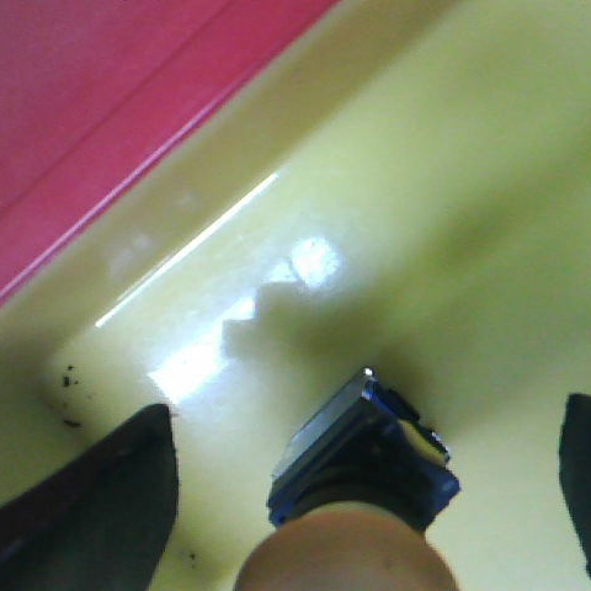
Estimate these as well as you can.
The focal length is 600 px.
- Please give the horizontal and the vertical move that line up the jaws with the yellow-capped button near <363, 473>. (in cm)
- 0.3 cm to the left; 1.6 cm down
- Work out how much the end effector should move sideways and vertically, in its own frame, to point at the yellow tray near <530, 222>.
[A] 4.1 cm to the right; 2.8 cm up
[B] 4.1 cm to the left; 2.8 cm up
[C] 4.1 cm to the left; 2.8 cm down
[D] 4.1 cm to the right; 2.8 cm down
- A
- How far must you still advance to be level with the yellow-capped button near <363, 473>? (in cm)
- 1.2 cm
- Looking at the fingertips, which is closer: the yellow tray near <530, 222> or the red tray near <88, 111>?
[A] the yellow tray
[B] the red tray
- A
